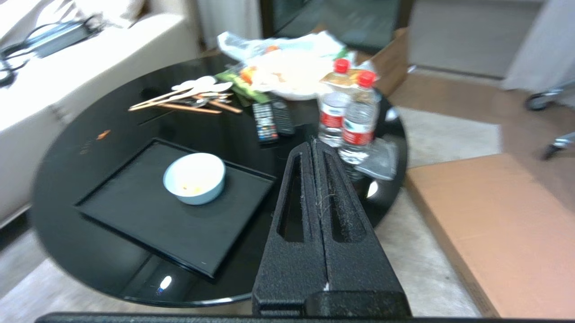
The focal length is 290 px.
Q1. To pick up the dish, how wide is it across in centimetres?
A1. 13.3 cm or so.

Q2. Depth to the dish, please. (in centimetres)
A2. Around 63.6 cm.

